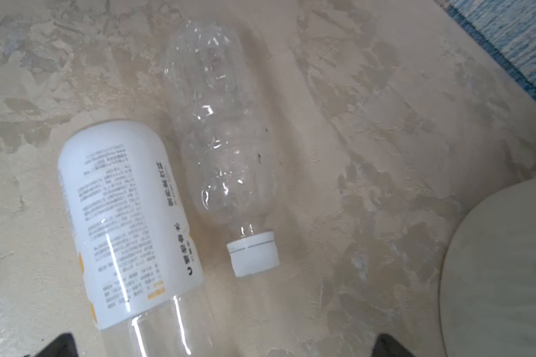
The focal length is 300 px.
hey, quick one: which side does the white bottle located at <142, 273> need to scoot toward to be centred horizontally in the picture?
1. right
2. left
1
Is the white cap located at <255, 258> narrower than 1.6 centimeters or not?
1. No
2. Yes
1
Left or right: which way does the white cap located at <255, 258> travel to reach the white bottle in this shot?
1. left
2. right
1
